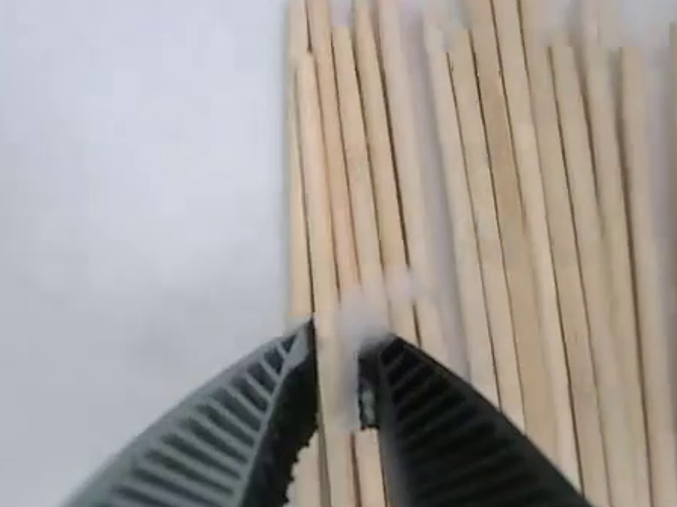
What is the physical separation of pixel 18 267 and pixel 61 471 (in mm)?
54

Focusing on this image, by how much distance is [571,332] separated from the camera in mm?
157

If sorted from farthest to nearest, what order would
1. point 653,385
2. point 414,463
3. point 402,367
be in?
point 653,385, point 402,367, point 414,463

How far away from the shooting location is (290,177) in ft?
0.553

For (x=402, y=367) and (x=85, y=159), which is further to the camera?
(x=85, y=159)

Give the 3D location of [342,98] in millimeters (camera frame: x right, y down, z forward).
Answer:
(1, -38, 165)

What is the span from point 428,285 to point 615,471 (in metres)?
0.058

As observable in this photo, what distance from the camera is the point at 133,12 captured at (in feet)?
0.591

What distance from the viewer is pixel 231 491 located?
9.1cm

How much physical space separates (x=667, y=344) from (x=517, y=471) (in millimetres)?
81

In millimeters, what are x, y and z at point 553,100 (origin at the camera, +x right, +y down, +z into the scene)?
(50, -36, 156)

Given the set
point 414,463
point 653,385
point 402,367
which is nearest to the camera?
point 414,463

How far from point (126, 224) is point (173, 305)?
2.5cm

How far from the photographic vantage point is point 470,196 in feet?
0.528

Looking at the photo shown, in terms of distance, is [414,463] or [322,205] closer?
[414,463]

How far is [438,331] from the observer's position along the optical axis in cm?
16.1

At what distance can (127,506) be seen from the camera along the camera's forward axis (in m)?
0.088

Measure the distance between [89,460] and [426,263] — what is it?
0.325ft

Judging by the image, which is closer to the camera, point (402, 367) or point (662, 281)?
point (402, 367)

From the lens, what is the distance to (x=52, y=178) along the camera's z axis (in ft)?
0.598

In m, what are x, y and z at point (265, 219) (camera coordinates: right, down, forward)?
(-0.018, -0.009, 0.172)

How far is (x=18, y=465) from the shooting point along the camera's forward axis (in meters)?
0.182

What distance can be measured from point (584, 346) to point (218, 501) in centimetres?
9.8
